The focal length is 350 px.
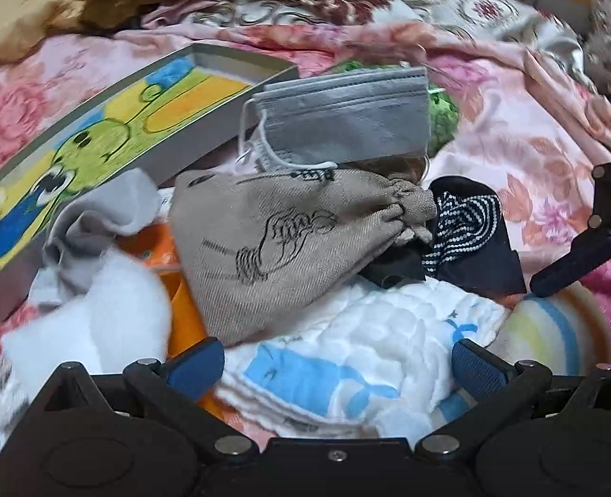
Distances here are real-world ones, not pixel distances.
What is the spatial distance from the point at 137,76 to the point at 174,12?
0.638 ft

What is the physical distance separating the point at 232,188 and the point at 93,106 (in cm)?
36.8

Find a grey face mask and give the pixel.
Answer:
(343, 121)

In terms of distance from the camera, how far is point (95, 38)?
0.472 meters

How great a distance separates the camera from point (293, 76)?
292mm

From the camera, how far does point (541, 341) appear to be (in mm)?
126

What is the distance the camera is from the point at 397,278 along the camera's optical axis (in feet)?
0.593

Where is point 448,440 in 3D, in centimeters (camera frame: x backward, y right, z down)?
(-5.7, 2.7, 3.7)

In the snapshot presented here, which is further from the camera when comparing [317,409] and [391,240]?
[391,240]

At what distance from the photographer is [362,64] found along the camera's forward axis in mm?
305

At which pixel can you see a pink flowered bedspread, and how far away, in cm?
(523, 130), 25.3 cm

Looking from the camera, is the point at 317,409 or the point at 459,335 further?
the point at 459,335

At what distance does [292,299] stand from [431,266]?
9.1cm

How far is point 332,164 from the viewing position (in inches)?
6.80

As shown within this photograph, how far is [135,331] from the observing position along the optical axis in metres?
0.135

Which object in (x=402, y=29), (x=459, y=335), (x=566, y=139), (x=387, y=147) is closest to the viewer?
(x=459, y=335)

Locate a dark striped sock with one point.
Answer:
[466, 220]

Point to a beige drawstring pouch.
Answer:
(287, 244)

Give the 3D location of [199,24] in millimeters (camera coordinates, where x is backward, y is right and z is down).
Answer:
(-457, -174, -349)

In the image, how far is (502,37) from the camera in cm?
34.0

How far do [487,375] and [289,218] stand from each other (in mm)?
115
